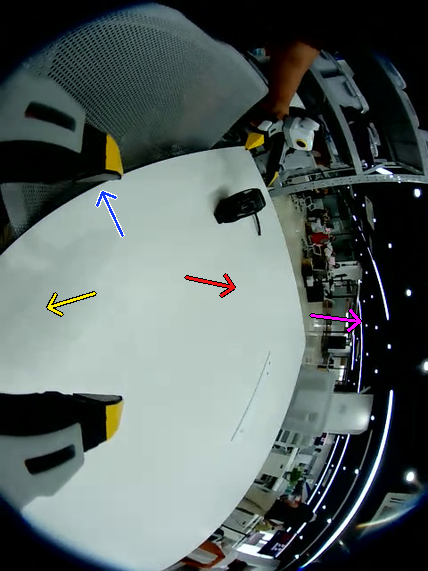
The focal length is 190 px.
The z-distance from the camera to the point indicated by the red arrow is 0.39 meters.
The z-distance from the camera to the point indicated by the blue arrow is 0.18 meters.
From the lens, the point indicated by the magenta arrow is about 5.03 meters away.
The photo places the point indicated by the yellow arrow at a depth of 0.13 meters.
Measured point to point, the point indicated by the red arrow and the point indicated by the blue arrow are 0.30 meters apart.
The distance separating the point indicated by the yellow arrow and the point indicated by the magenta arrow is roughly 7.55 meters.
